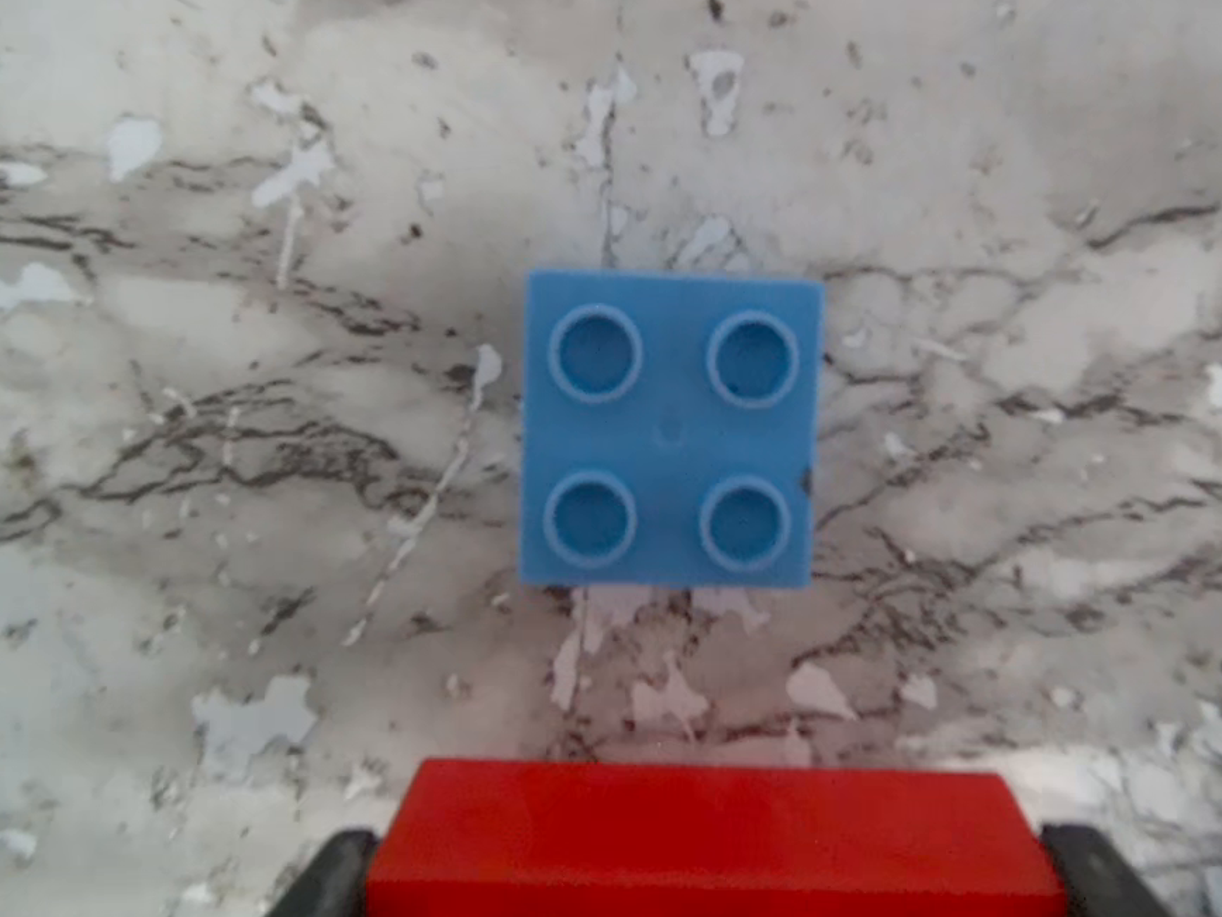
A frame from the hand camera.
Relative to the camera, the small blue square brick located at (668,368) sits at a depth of 100mm.
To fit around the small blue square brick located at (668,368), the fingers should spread 31mm.
